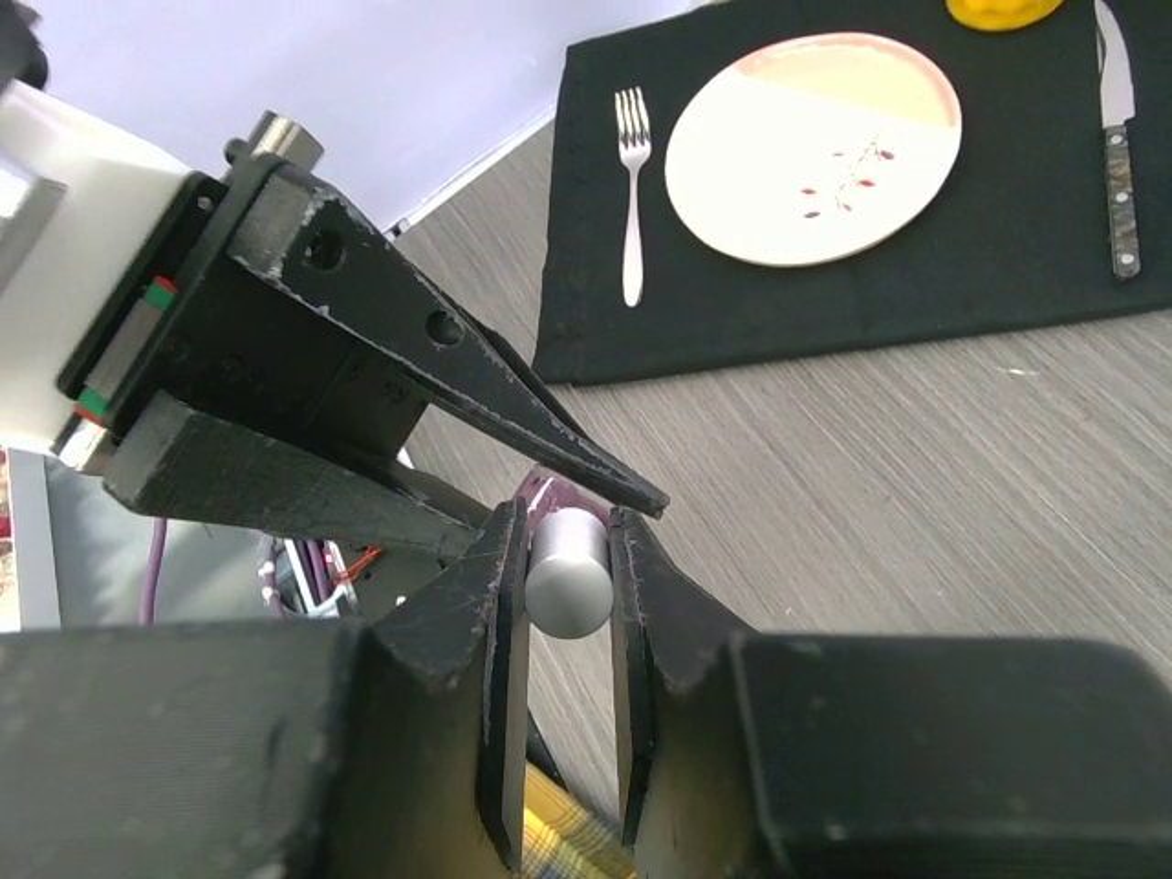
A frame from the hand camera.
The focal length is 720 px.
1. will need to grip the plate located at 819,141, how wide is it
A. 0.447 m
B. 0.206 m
B. 0.206 m
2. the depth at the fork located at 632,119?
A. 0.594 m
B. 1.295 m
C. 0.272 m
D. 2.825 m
A. 0.594 m
